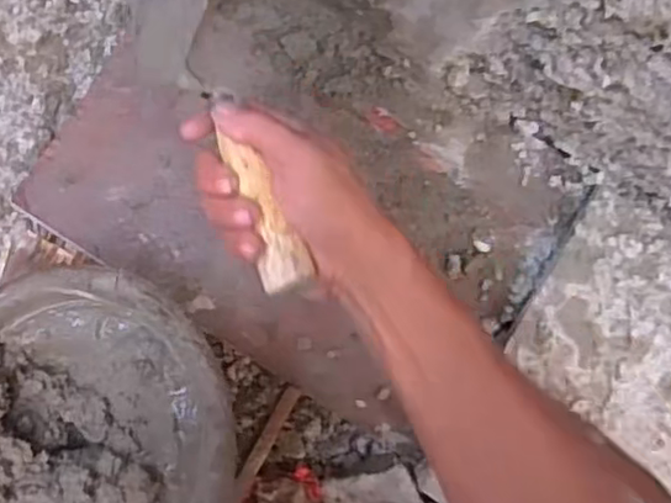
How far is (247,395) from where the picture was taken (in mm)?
706

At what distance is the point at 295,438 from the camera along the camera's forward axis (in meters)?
0.701

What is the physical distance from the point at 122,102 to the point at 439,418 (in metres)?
0.403

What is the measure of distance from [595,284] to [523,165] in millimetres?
116

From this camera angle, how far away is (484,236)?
2.336 feet

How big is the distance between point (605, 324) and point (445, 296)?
0.312 meters

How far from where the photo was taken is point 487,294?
712 millimetres

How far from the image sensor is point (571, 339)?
690 millimetres

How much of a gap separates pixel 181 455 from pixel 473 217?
336 millimetres

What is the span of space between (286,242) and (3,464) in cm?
28.3

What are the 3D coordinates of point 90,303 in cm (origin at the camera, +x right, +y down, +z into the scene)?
(-18.1, 3.9, 53.2)

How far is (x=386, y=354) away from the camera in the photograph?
1.417ft

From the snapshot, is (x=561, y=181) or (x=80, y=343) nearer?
(x=80, y=343)

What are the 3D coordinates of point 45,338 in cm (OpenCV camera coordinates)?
(-22.7, 6.9, 56.0)

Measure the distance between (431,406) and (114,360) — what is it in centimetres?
25.3

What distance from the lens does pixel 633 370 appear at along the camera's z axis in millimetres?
694

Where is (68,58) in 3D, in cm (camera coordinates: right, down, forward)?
(-26.1, -18.9, 68.6)

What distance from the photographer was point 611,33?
49.6 cm

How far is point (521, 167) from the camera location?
713mm
